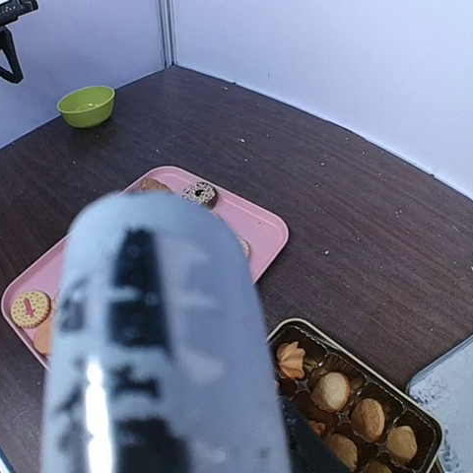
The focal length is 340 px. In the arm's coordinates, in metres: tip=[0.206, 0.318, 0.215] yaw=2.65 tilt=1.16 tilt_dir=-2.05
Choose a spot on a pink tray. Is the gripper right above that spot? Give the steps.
Pink tray: at (258, 226)
Spot straight below the gripper: (215, 460)
Offset right in the picture: about 0.061 m
Offset up in the picture: about 0.265 m
Picture right, in the arm's axes = (cos(yaw), sin(yaw)) = (cos(2.65), sin(2.65)) = (-0.882, 0.472)
Picture up, in the arm's axes = (-sin(yaw), cos(yaw)) = (-0.472, -0.882)
Move = offset right * picture right + offset up * picture up = 0.061 * (-0.882, 0.472) + 0.265 * (-0.472, -0.882) = (-0.179, -0.205) m
Target = tip + move = (0.206, 0.318) + (-0.179, -0.205) = (0.027, 0.113) m
Distance to move = sqrt((-0.179)^2 + (-0.205)^2) = 0.272 m
Lined up (within 0.02 m)? 0.272 >= 0.02, so no
